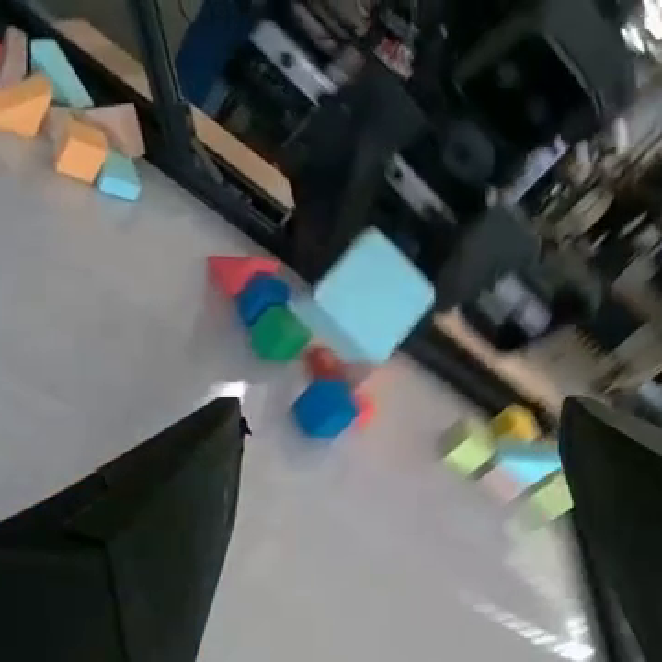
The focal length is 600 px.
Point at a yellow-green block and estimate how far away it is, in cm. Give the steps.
Location: (469, 444)
Edge pixels: (449, 465), (486, 427)
Apparent size = √((486 − 449)² + (465 − 427)²) = 53 px
Real size ≈ 4.6 cm
Depth = focal length × real size ÷ apparent size = 600 × 4.6 ÷ 53 = 52.1 cm
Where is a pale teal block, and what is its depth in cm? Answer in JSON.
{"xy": [48, 57], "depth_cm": 46.9}
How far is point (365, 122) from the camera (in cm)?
20.6
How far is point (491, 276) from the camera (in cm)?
22.9
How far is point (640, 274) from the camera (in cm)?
353.3
